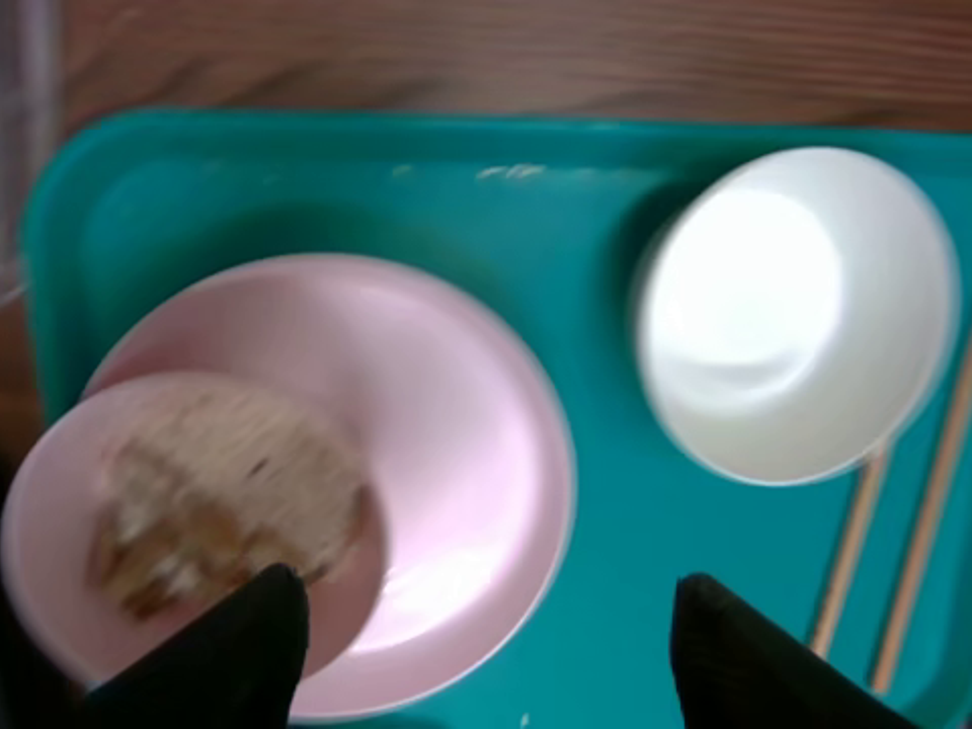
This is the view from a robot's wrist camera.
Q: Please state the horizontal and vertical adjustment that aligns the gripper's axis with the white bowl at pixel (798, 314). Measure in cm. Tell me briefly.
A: You'd move 13.1 cm to the right and 3.1 cm down.
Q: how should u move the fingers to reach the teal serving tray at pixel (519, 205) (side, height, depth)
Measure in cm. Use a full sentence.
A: It's 1.1 cm to the right, 1.6 cm up and 18.5 cm forward.
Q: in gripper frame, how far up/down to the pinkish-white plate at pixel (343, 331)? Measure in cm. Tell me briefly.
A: Go 2.5 cm down.
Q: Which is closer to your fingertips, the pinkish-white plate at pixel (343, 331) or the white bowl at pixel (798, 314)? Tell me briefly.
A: closer: the pinkish-white plate
